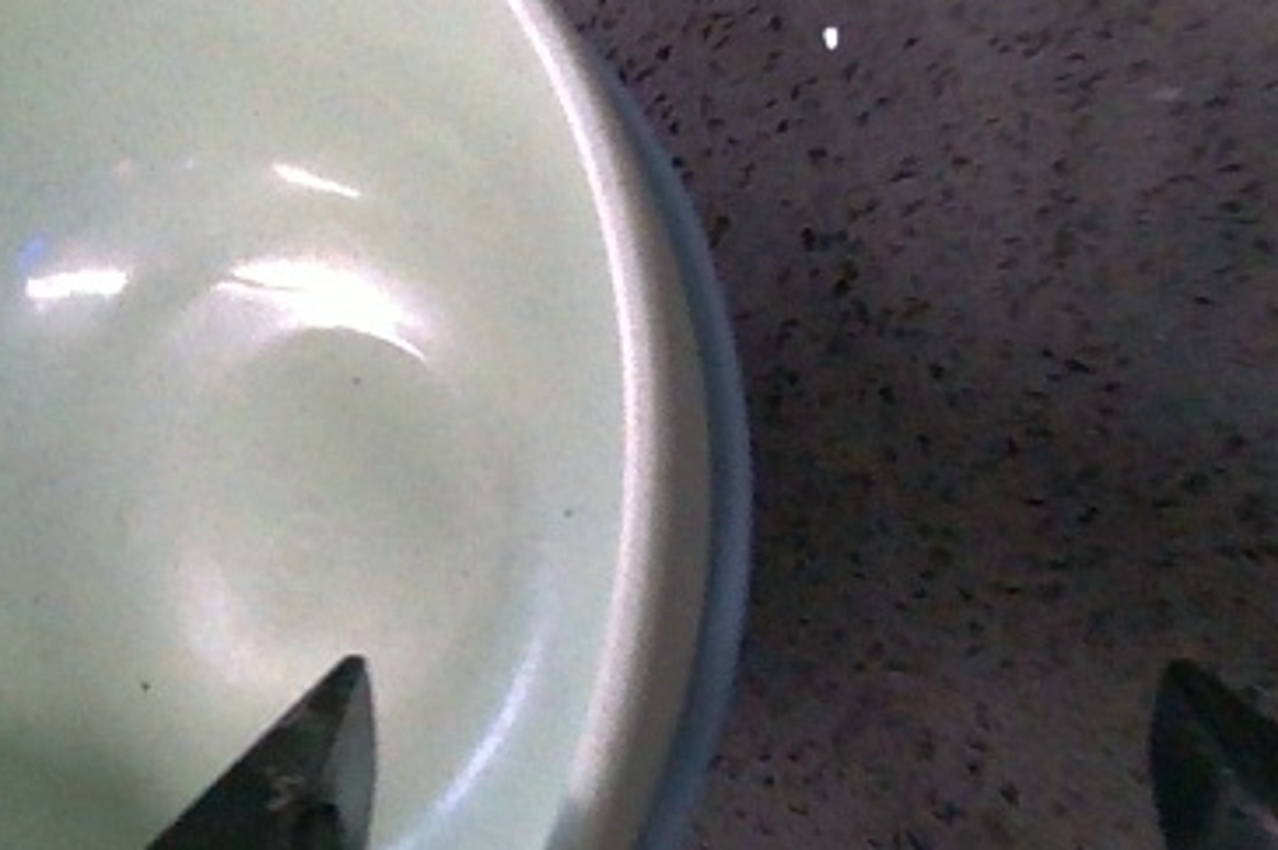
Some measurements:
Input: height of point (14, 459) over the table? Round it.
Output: 2 cm
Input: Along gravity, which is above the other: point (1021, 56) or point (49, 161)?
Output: point (49, 161)
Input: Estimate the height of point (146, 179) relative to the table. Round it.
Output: 3 cm
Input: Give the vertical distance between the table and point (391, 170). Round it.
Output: 3 cm
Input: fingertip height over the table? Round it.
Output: 7 cm
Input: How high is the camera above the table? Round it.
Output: 17 cm
